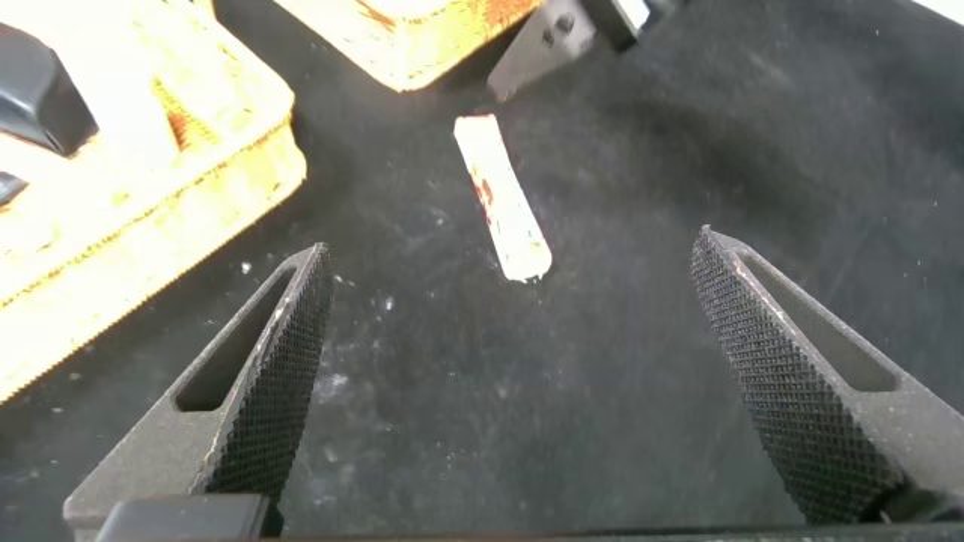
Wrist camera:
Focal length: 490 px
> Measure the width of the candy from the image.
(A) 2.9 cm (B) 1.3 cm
A
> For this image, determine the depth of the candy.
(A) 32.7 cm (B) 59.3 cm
A
